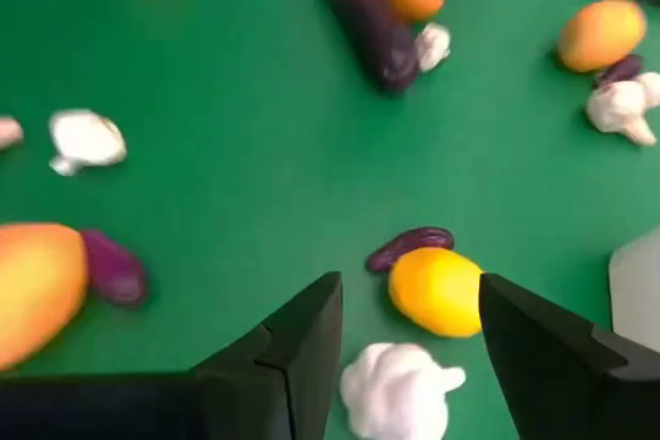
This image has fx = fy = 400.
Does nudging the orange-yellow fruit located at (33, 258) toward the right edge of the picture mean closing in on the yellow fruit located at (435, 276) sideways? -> Yes.
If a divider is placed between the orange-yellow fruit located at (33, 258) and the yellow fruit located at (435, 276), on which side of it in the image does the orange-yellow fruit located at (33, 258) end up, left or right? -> Left.
